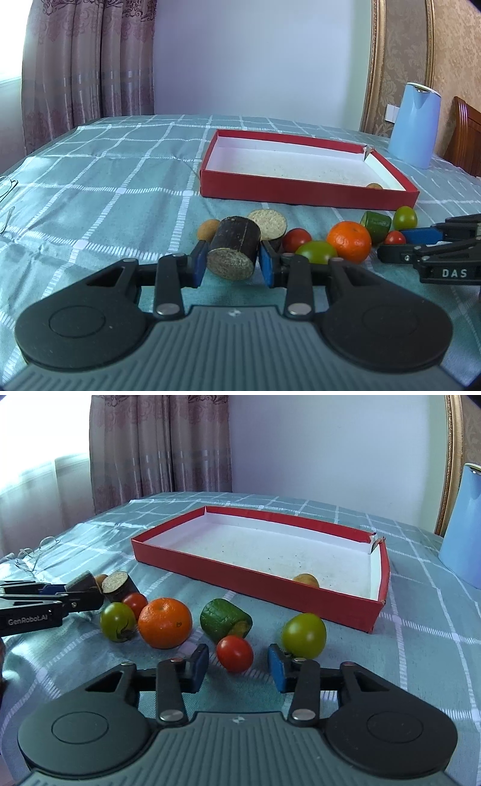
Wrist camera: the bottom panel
What distance is the red tomato at [235, 653] from the camera at, in millimeters? Tell me briefly. That's 137 mm.
Does the orange at [165, 622] appear closer to the camera than the red tray at [249, 575] in this picture? yes
Depth estimate for the green cucumber chunk at [224, 624], please. Answer in millimeters. Tell me briefly. Close to 164 mm.
How far back from the lens is the green tomato at [303, 636], in millimeters? Tell me briefly. Close to 152 mm.
which one is more distant the point at [383, 656] or the point at [286, 534]
Tell me briefly. Probably the point at [286, 534].
Let me know the depth of the point at [358, 610]. Answer in millimeters. Tell me briefly. Approximately 174 mm.
